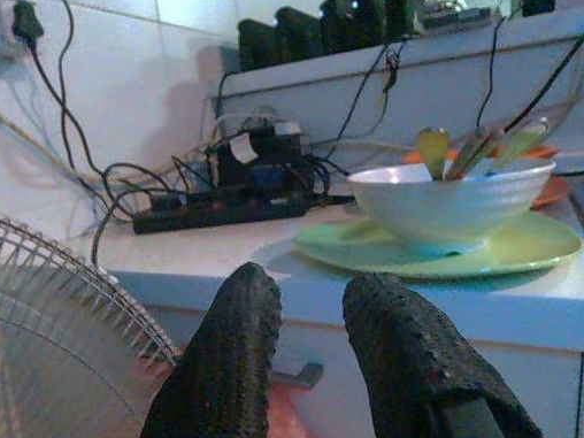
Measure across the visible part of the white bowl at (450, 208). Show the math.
Actual size ≈ 12.2 cm
Opposite edges: (366, 212), (530, 205)
Apparent size = √((530 - 366)² + (212 - 205)²) = 164 px
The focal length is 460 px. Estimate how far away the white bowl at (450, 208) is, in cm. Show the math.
Depth = focal length · actual size / apparent size = 460 · 12.2 / 164 = 34.2 cm
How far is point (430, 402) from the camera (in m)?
0.062
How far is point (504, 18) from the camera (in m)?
0.682
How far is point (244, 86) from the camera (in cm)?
93.4
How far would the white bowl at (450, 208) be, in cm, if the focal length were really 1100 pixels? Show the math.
Depth = focal length · actual size / apparent size = 1100 · 12.2 / 164 = 81.8 cm
